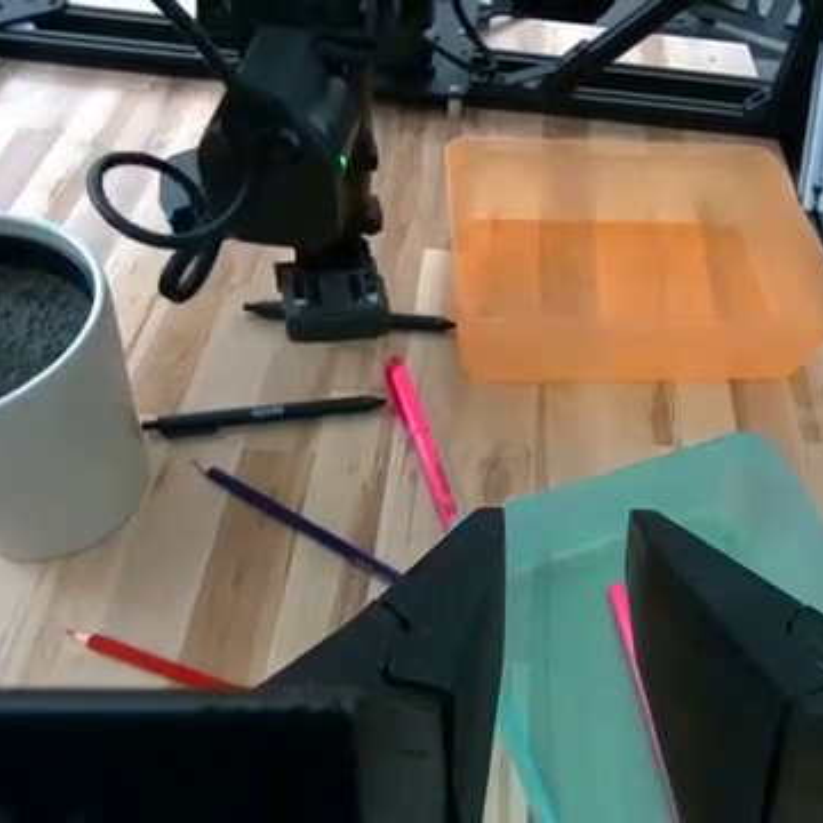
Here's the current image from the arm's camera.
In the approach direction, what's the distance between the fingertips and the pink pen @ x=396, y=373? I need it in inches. 14.4 in
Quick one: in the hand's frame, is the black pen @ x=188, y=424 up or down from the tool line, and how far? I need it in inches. 3.9 in down
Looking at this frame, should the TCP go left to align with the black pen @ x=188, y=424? Yes
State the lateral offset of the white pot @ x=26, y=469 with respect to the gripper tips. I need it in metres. 0.221 m to the left
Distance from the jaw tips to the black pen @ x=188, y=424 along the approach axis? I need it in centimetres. 32.0 cm
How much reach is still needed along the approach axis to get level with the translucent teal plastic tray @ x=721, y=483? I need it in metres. 0.290 m
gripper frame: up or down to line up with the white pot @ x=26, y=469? Down
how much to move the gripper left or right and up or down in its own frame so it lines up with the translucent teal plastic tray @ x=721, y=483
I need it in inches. 4.3 in to the right; 4.9 in down
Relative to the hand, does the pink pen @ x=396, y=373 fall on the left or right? Left
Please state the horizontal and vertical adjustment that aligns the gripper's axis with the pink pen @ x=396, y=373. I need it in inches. 3.4 in to the left; 3.2 in down
